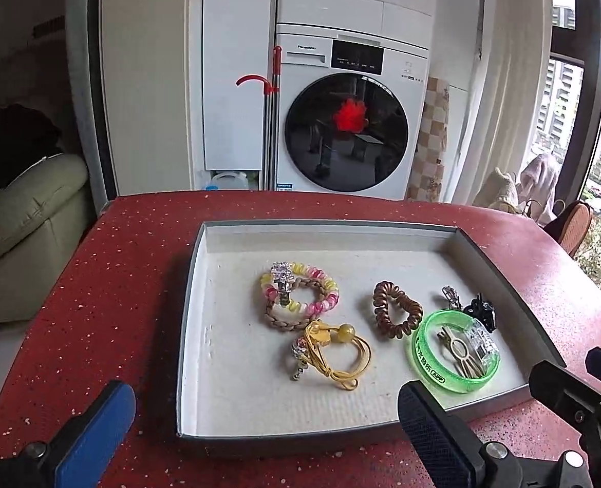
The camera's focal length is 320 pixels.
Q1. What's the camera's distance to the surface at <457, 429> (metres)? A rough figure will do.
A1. Roughly 0.07 metres.

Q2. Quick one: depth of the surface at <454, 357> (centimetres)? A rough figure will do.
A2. Depth: 22 centimetres.

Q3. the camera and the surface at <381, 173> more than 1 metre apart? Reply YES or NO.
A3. YES

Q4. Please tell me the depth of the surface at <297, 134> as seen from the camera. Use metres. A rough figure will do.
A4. Estimated at 1.17 metres.

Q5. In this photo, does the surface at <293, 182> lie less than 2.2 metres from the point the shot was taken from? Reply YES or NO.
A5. YES

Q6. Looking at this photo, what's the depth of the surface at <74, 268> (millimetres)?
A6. 273 millimetres from the camera.

